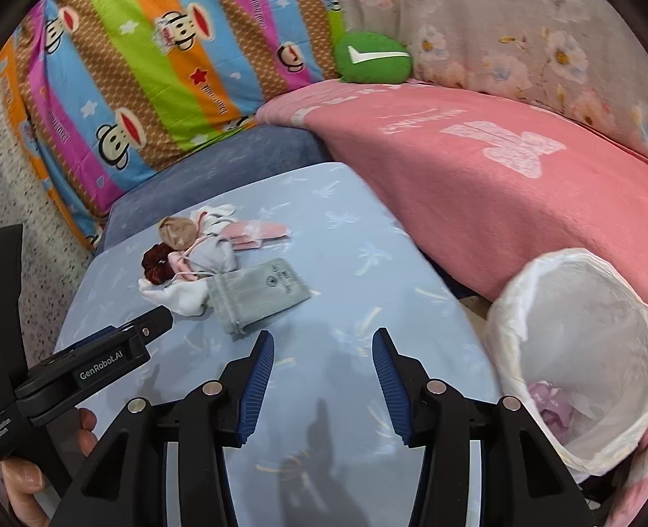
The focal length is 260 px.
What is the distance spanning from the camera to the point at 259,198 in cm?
44.6

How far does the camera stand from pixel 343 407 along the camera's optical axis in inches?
7.26

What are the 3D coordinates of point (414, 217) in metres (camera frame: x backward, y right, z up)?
(-0.510, 0.184, 0.094)

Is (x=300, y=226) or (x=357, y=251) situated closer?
(x=357, y=251)

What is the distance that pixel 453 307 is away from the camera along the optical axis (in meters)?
0.227

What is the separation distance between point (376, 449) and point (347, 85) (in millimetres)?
1180

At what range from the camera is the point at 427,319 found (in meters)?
0.223

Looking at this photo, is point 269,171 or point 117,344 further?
point 269,171

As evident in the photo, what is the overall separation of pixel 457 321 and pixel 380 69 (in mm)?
1152

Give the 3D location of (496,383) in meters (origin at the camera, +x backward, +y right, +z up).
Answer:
(-0.163, 0.140, -0.095)

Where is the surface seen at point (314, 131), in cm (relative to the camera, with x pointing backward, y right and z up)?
(-69.7, -2.6, 38.2)

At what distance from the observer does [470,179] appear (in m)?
0.349

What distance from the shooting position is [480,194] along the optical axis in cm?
34.4

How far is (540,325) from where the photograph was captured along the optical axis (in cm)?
28.1

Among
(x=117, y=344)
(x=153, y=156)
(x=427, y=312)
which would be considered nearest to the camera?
(x=117, y=344)

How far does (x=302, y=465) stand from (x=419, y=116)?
65.1 centimetres

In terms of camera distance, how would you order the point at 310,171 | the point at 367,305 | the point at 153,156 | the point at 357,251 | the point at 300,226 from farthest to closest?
the point at 153,156 → the point at 310,171 → the point at 300,226 → the point at 357,251 → the point at 367,305

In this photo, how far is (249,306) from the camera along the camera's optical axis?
9.83 inches

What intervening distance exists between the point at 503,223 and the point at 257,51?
3.335ft

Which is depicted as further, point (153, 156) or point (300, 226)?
point (153, 156)

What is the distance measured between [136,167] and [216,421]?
102.4cm

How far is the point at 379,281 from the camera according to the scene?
26.6 cm

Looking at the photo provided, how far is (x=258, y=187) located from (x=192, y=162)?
53.2cm
